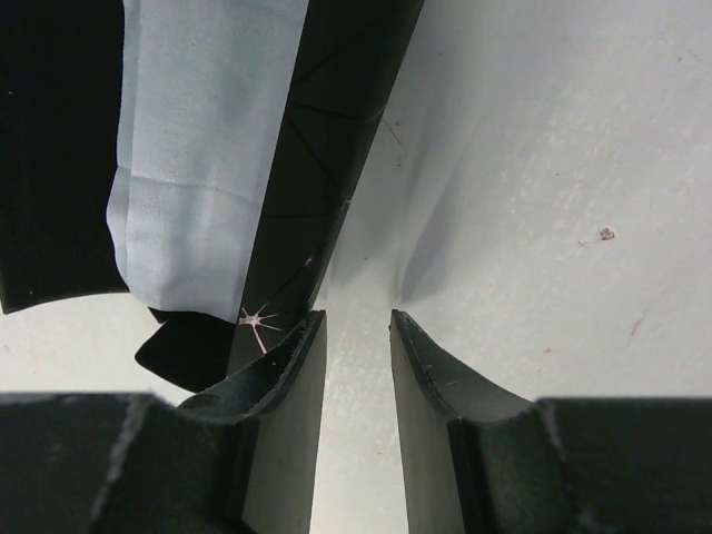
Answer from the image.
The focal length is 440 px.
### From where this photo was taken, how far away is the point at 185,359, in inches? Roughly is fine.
6 inches.

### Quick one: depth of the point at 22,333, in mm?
201 millimeters.

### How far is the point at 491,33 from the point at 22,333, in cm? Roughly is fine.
23 centimeters.

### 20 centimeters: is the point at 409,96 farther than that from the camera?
Nope.

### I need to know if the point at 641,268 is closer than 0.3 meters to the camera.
Yep.

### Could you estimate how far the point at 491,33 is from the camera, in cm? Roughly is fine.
11 centimeters.

